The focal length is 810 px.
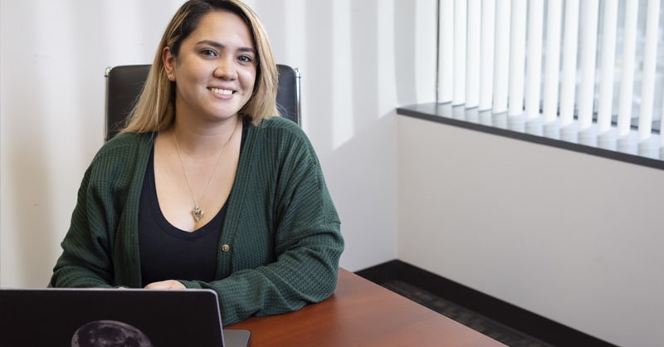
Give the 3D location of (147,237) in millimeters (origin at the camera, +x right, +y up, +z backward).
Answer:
(-369, -127, -1616)

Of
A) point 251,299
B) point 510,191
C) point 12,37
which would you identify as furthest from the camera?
point 510,191

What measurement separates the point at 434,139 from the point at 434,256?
0.48m

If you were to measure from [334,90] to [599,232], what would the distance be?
1.12 metres

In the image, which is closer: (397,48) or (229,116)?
(229,116)

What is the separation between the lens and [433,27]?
3307 mm

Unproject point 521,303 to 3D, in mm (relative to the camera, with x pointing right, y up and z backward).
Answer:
(684, -468, -2920)

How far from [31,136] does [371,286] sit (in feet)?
4.48

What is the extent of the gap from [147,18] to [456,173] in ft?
4.19

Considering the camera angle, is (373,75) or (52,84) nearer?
(52,84)

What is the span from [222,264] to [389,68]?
1814mm

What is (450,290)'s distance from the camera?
3227 millimetres

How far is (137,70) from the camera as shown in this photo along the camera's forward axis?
2.00 meters

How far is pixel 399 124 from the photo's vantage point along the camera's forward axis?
333cm

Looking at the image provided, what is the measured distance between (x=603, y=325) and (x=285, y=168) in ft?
4.78

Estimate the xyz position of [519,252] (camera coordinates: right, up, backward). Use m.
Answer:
(0.67, -0.28, -2.89)

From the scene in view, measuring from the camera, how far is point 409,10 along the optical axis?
3.24 metres

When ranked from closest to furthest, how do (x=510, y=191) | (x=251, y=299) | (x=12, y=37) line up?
(x=251, y=299)
(x=12, y=37)
(x=510, y=191)

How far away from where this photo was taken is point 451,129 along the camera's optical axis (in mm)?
3080

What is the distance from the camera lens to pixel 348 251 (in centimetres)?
329

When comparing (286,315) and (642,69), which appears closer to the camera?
(286,315)

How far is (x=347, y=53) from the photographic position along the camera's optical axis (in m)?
3.11

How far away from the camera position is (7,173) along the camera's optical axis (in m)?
2.42
